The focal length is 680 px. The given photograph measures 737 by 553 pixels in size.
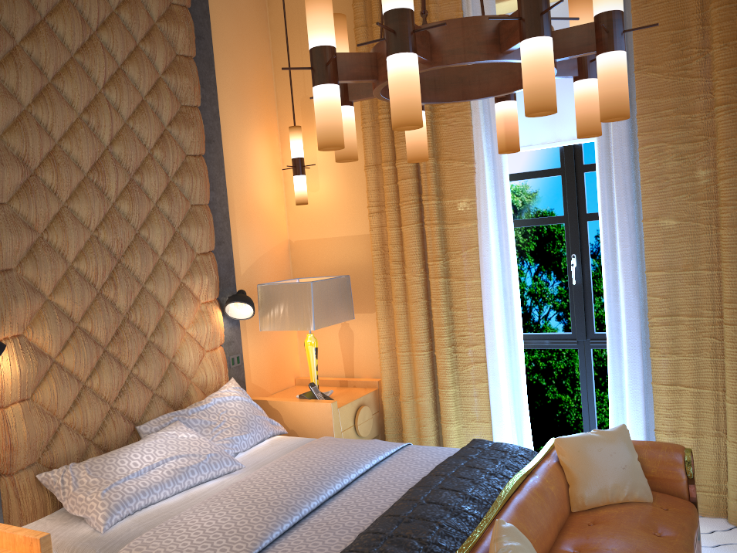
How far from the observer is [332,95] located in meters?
2.16

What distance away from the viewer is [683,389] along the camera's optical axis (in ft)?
12.2

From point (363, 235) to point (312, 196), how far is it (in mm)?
503

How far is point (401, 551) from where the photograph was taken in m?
2.30

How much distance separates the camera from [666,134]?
3625 mm

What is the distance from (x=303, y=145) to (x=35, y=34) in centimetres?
203

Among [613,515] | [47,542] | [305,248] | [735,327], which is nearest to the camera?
[47,542]

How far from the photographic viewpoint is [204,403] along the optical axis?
3.85m

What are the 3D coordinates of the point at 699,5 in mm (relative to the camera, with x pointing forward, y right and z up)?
(3505, 1682, 1378)

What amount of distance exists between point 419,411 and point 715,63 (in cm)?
257

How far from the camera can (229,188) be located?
14.7ft

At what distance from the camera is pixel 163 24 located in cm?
391

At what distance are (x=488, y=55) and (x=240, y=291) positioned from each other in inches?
104

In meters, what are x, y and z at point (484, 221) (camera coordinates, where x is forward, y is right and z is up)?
(4.14, 0.70, 0.33)

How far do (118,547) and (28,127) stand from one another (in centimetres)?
189

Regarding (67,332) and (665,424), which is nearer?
(67,332)

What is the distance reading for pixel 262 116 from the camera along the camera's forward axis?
15.8 ft

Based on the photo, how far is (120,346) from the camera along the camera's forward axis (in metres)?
3.51

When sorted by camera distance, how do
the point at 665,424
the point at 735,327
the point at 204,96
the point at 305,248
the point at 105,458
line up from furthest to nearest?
the point at 305,248 → the point at 204,96 → the point at 665,424 → the point at 735,327 → the point at 105,458

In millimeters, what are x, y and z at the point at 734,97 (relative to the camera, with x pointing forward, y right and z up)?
(3407, 1808, 883)

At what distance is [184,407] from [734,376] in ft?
9.71

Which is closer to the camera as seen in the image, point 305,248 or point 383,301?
point 383,301

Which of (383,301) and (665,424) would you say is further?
(383,301)
